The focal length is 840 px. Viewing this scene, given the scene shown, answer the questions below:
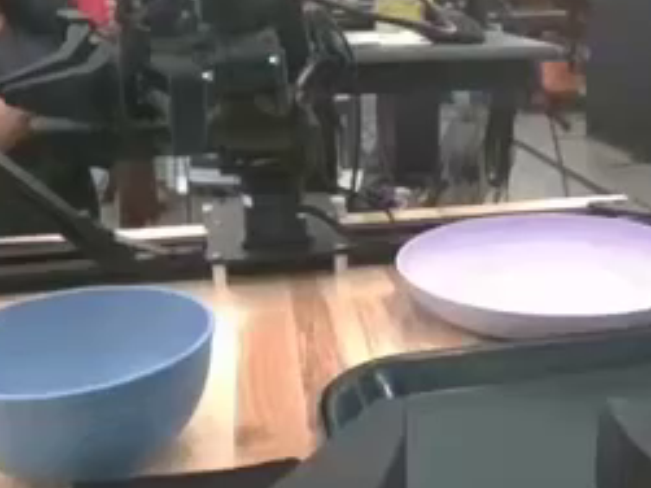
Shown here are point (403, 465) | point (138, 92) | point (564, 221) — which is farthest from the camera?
point (564, 221)

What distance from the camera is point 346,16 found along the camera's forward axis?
1478mm

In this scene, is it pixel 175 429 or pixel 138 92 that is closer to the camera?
pixel 175 429

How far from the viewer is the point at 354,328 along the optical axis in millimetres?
652

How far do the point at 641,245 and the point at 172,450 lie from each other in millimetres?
437

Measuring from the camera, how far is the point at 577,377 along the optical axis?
0.539 metres

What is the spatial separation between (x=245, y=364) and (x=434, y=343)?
5.36 inches

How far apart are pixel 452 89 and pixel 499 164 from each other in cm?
41.6

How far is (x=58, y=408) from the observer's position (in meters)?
0.413

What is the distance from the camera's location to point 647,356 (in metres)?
0.549

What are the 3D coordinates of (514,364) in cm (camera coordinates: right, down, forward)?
(12.5, 7.9, 54.2)

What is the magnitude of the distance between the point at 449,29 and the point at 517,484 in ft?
3.574

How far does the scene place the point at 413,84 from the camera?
1294 mm

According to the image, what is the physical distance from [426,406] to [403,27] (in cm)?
103.5

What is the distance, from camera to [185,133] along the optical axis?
1.900 feet

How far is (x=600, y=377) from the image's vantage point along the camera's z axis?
53.7cm

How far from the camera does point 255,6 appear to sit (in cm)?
64.9

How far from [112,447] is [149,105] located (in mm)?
267

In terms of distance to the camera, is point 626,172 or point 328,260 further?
point 626,172

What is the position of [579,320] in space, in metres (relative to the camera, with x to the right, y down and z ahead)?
(0.175, 0.052, 0.561)

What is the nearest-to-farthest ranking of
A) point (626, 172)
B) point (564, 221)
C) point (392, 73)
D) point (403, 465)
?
point (403, 465)
point (564, 221)
point (392, 73)
point (626, 172)

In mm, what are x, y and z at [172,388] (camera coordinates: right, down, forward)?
(-77, 74, 441)

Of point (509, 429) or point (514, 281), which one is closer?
point (509, 429)
